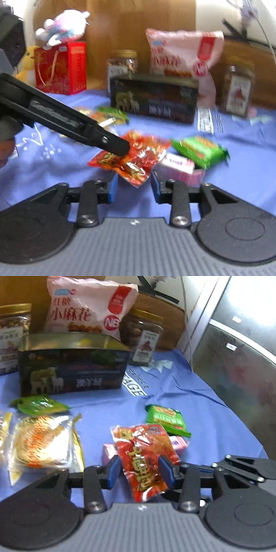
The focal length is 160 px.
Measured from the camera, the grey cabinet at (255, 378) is 432mm away.
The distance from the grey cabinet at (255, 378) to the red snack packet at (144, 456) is 520mm.
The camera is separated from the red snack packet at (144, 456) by 147mm.
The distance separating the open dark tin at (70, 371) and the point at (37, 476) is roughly 172mm.
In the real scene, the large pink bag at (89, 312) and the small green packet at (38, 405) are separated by 252mm, point to point.
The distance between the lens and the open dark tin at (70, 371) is 239mm.
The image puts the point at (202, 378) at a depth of 606mm.
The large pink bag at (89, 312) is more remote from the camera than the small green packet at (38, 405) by 114mm.
